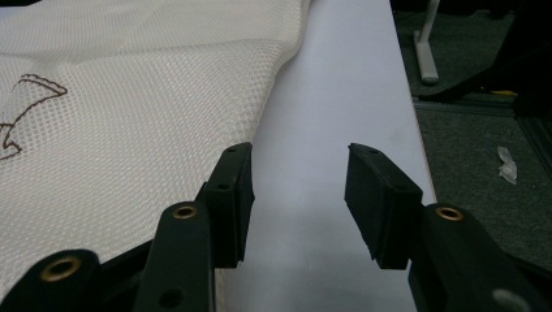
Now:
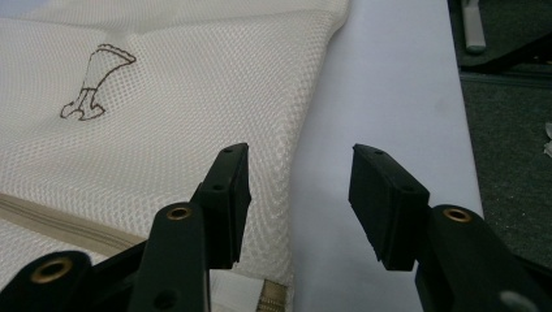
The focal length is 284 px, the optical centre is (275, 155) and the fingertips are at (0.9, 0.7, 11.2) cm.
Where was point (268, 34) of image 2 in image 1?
[210, 63]
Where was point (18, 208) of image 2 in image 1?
out of view
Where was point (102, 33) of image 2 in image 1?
[28, 62]
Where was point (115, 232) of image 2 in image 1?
out of view
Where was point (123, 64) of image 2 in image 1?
[49, 96]
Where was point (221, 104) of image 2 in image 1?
[156, 141]
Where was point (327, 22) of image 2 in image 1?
[275, 51]
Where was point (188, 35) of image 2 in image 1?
[125, 65]
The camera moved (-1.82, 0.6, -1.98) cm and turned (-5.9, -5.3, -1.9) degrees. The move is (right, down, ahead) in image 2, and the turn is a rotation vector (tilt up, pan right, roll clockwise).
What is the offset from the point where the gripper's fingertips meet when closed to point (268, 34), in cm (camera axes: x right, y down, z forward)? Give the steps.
Match in image 1: (210, 63)
Lens distortion: small
Corrected for the turn = (210, 63) rotated by (5.9, 5.3, 1.9) degrees = (239, 30)
Shift in x = 239 - 268 = -29 px
Pixels from centre = 239 - 275 = -36 px
Depth = (focal length · move right - pixels from centre · move ahead) / shift = (284 · (-1.82) - (-36) · (-1.98)) / (-29) = (-516.88 - 71.28) / (-29) = -588.16 / (-29) = 20.3 cm
Right of the camera = (x - centre x) · depth / focal length = (268 - 275) · 20.3 / 284 = -0.5 cm
Down from the camera = (y - centre y) · depth / focal length = (34 - 155) · 20.3 / 284 = -8.6 cm
Offset = (right, down, depth) - fingertips = (-0.5, -8.6, 20.3) - (0.9, 0.7, 11.2) = (-1.4, -9.3, 9.1) cm
Would the fingertips close on that exact spot? no
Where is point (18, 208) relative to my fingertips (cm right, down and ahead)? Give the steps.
Match in image 1: out of view, so can't triangulate
Estimated depth ≈ 16.7 cm
Right of the camera = (x - centre x) · depth / focal length = (18 - 275) · 16.7 / 284 = -15.1 cm
Down from the camera = (y - centre y) · depth / focal length = (208 - 155) · 16.7 / 284 = 3.1 cm
Offset = (right, down, depth) - fingertips = (-15.1, 3.1, 16.7) - (0.9, 0.7, 11.2) = (-16.0, 2.4, 5.5) cm
Would the fingertips close on that exact spot? no
